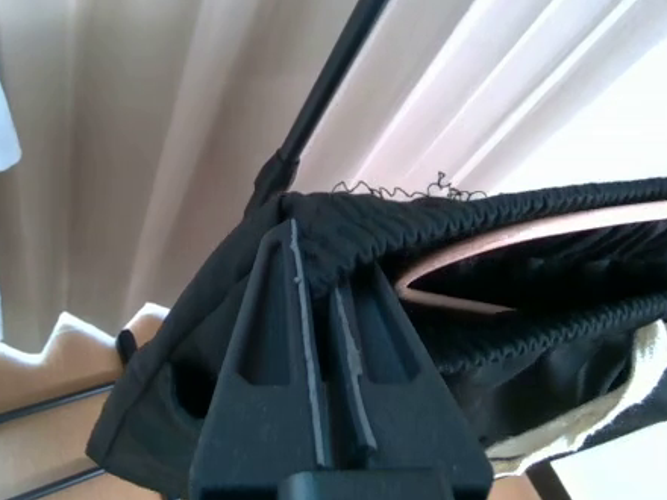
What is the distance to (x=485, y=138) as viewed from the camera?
1073mm

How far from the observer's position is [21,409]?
0.945 meters

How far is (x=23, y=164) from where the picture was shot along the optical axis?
0.549m

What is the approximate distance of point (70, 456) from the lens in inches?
37.13

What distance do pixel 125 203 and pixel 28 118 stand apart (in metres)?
0.246

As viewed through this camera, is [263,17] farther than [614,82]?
No

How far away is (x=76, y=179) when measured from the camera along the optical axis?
717mm

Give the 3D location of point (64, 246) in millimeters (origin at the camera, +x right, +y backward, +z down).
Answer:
(-487, -839, -8)

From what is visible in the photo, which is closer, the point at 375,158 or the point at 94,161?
the point at 94,161

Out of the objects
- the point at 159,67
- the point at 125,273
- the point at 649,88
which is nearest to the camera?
the point at 159,67

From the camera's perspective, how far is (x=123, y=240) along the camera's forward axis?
32.42 inches

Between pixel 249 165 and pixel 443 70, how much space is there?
1.121 feet

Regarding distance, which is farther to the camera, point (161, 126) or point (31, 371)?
point (31, 371)

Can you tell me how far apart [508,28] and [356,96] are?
0.238 m

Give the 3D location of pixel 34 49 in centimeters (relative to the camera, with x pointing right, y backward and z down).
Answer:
(-30.9, -47.5, -20.9)

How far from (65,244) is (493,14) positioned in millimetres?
779

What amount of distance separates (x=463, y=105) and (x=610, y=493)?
0.997 m

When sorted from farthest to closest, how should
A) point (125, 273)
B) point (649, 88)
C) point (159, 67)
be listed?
point (649, 88)
point (125, 273)
point (159, 67)

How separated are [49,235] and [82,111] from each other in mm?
232

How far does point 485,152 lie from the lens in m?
1.142

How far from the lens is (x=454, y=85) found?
32.97 inches

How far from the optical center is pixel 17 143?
488mm

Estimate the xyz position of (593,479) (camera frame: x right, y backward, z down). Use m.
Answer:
(0.629, -1.265, 0.561)
